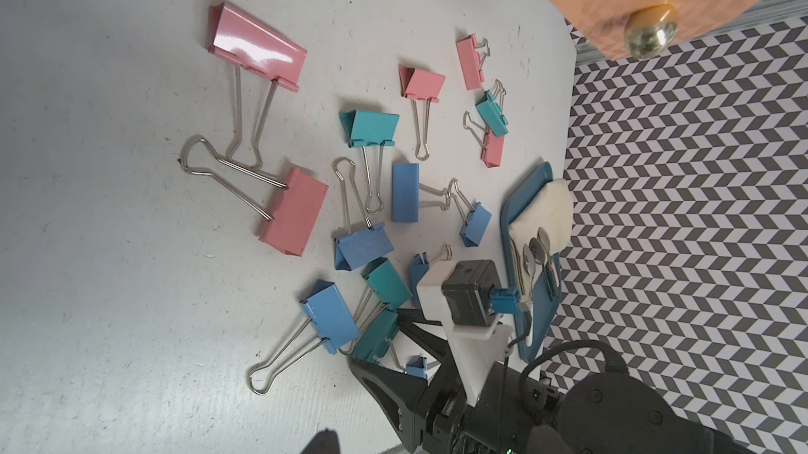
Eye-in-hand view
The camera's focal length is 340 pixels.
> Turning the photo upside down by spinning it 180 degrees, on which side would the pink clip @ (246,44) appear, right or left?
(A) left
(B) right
B
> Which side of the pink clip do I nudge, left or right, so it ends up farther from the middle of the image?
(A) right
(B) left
A
